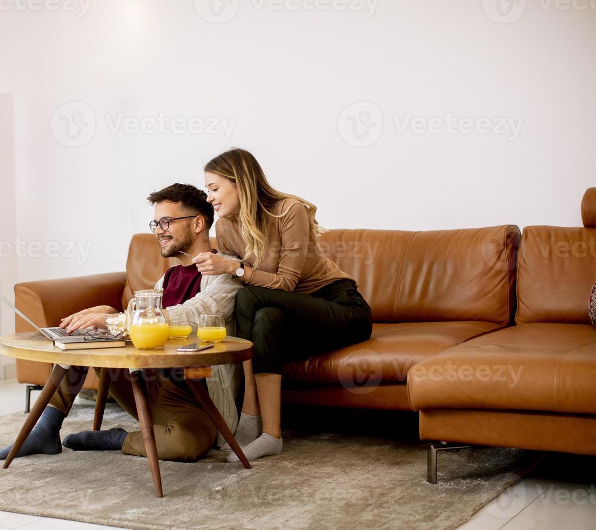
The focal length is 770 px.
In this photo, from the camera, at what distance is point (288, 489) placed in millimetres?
2244

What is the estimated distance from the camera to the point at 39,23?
4.47 metres

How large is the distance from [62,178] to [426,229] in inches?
85.5

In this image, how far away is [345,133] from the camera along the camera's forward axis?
12.5ft

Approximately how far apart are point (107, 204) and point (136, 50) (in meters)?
0.88

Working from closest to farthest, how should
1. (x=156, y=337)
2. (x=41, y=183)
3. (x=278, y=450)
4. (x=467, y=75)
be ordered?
(x=156, y=337)
(x=278, y=450)
(x=467, y=75)
(x=41, y=183)

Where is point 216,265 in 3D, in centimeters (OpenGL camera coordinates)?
(-27, 0, -257)

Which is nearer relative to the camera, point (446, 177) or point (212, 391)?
point (212, 391)

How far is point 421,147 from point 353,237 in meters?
0.58

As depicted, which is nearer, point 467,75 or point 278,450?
point 278,450

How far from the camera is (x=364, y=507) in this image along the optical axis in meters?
2.09

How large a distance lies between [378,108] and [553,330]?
4.85 feet

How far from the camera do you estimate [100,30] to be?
4.35 m

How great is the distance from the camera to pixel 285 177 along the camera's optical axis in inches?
155

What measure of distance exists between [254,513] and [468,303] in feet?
4.90

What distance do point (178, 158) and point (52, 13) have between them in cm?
119

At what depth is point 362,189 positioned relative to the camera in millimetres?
3801

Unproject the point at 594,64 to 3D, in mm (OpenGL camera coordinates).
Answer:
(1299, 878, -3363)

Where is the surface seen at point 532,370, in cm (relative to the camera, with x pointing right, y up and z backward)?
(66, -30, -216)

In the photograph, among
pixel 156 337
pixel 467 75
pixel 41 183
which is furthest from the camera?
pixel 41 183

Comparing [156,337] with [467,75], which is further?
[467,75]

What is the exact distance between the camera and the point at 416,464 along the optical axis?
8.29ft

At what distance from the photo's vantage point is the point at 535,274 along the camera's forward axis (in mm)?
3137
